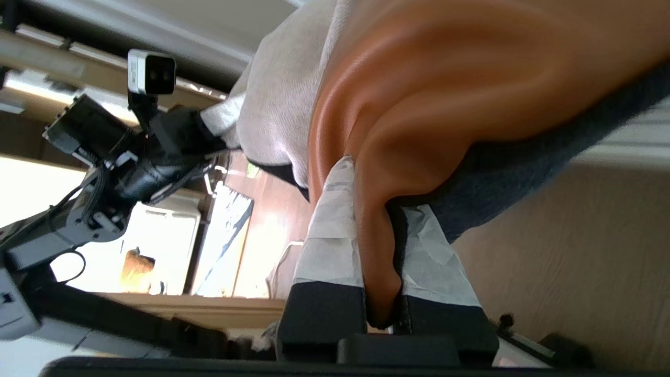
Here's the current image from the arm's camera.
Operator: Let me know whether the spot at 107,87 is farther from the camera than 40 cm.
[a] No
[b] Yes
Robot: b
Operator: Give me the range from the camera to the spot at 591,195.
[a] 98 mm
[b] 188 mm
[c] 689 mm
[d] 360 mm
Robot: c
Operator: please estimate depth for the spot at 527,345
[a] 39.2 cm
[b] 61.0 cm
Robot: b
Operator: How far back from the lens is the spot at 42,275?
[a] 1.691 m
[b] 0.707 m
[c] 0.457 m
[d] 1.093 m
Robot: c
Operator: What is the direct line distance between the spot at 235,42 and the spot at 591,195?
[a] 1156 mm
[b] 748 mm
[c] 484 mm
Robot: b
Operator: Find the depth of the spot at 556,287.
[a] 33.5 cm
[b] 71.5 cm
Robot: b
